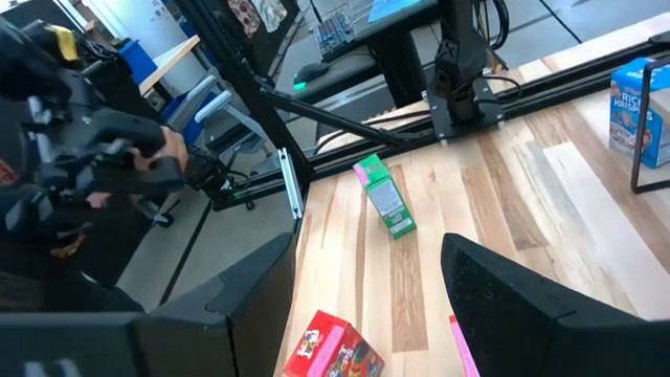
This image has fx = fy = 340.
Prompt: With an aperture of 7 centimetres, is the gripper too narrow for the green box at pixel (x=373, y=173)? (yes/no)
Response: no

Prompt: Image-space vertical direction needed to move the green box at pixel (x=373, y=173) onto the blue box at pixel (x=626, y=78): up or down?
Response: up

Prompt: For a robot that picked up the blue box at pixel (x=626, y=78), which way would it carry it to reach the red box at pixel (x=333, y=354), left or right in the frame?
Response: left

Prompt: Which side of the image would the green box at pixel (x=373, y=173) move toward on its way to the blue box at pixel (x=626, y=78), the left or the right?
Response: right

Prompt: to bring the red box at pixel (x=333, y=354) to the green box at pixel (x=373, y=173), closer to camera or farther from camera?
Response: farther

